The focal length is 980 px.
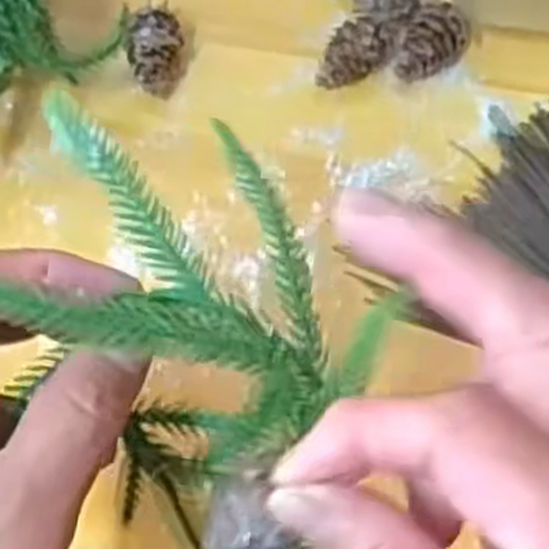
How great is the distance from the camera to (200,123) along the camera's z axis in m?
0.410

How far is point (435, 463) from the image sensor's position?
183 mm

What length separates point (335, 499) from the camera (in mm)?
199

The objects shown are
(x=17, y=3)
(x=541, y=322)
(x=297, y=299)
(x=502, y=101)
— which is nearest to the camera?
(x=541, y=322)

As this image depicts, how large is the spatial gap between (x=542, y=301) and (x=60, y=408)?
0.105 metres

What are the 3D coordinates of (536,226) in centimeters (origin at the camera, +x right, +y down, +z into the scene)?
(10.2, -1.9, 38.1)

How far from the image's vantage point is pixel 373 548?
195 mm

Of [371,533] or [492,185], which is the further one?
[492,185]

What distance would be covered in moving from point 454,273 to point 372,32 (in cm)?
23.1

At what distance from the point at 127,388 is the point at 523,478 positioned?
0.315 ft

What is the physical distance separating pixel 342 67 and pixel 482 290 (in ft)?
0.766

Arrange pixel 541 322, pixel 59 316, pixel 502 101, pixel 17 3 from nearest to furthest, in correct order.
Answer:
1. pixel 541 322
2. pixel 59 316
3. pixel 17 3
4. pixel 502 101

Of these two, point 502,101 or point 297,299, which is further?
point 502,101

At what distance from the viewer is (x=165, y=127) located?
1.341ft

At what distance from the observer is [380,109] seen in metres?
0.409

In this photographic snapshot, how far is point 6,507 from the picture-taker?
7.91 inches

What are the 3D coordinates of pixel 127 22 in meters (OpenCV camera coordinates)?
(-0.059, -0.101, 0.400)

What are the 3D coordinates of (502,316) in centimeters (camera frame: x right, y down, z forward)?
(4.3, 0.8, 18.4)

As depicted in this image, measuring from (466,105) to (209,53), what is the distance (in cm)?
11.2

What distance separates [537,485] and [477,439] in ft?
0.044

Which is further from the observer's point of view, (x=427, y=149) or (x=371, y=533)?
(x=427, y=149)

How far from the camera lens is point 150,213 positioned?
233 mm

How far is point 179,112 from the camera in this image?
412 mm
